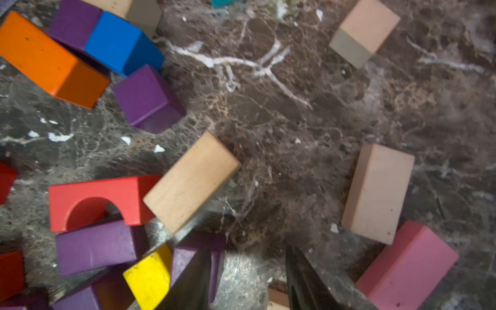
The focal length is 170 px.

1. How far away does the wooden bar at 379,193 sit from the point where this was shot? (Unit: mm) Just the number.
119
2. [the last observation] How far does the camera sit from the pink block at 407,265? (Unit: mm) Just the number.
116
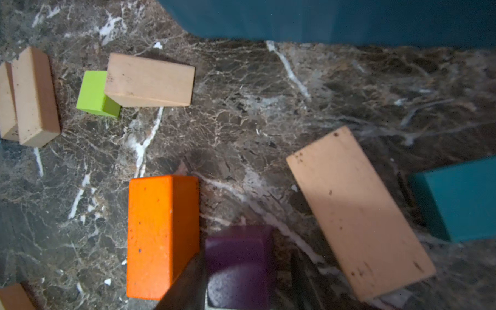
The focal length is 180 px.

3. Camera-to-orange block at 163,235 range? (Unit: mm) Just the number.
95
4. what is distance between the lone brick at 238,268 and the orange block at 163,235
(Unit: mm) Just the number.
43
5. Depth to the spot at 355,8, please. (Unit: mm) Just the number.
81
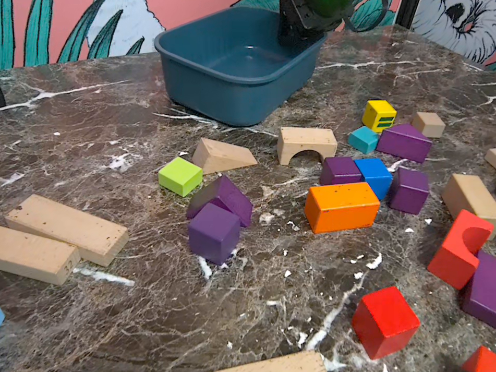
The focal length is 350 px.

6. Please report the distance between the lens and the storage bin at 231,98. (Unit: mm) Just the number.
393
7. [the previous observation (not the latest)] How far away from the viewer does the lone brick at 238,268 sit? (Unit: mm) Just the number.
83
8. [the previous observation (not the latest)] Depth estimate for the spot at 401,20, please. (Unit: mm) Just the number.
83
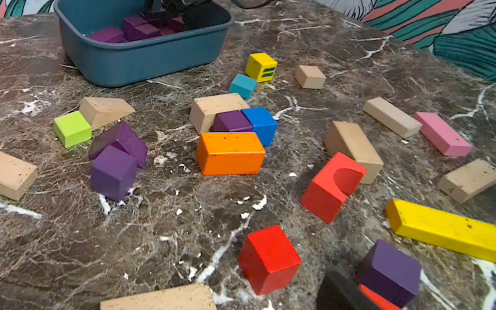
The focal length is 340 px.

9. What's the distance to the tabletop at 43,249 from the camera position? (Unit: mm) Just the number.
233
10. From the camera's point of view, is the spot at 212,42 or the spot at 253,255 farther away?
spot at 212,42
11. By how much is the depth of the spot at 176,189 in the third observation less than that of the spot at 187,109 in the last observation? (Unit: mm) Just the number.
71
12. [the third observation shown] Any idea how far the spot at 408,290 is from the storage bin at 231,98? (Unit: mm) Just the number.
255
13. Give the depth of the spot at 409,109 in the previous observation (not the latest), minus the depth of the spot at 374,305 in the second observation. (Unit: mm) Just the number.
410
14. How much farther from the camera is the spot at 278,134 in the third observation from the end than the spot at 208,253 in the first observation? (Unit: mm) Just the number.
24
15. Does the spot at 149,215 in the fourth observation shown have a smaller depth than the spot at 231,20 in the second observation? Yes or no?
no
